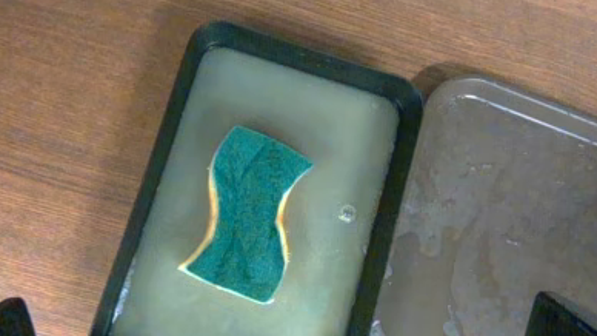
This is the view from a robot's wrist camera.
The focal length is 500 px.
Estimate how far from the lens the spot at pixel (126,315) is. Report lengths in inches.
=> About 14.5 in.
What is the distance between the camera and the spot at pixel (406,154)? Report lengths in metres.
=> About 0.402 m from the camera.
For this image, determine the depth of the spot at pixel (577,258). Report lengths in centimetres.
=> 43.2 cm from the camera.
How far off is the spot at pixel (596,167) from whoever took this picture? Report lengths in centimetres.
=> 44.6 cm.
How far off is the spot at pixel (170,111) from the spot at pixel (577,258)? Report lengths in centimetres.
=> They're about 36.0 cm apart.
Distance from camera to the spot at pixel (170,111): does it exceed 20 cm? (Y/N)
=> Y
